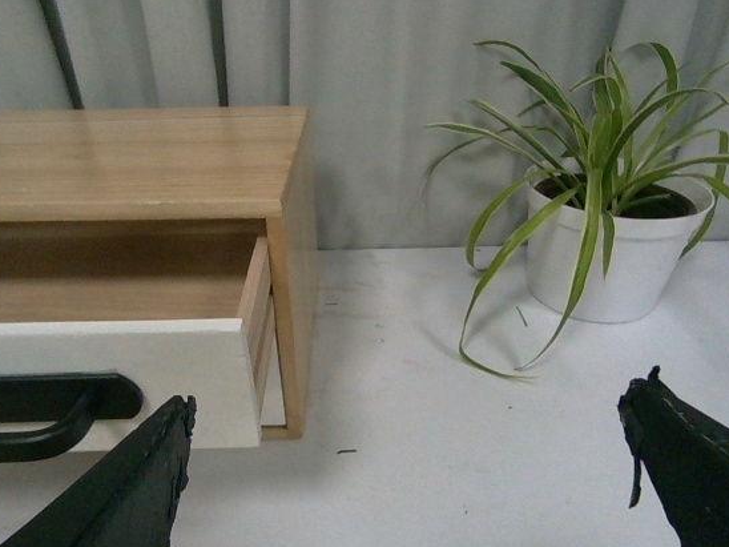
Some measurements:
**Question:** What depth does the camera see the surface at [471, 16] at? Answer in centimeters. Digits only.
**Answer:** 56.7

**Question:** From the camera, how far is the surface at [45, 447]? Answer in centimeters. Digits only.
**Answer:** 21.8

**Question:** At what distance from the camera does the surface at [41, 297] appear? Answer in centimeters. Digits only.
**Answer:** 37.6

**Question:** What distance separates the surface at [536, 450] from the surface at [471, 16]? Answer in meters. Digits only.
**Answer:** 0.438

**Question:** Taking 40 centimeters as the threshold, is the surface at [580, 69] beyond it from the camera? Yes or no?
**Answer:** yes

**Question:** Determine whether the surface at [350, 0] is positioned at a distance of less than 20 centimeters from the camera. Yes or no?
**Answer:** no

